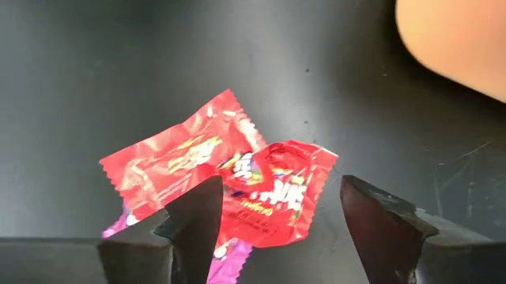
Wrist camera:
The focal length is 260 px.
Where does the red packets at (238, 185) sit, left or right, with respect to the gripper? The lateral correction needed for the red packets at (238, 185) is to the left.
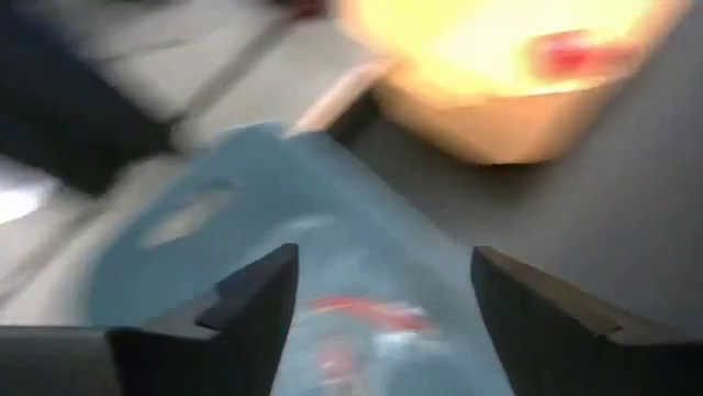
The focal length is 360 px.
Where does the blue bin at (328, 209) sit, left or right, with respect to the gripper? The lateral correction needed for the blue bin at (328, 209) is to the left.
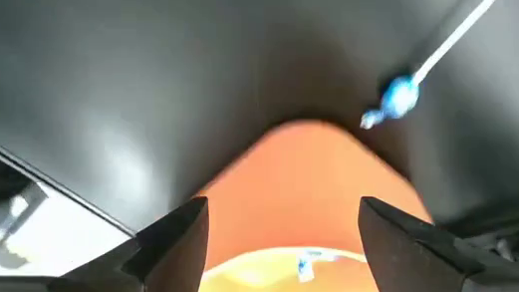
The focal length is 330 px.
Where does the lone blue lollipop at (398, 94) sit, left or right, with respect to the gripper? The lateral correction needed for the lone blue lollipop at (398, 94) is to the right.
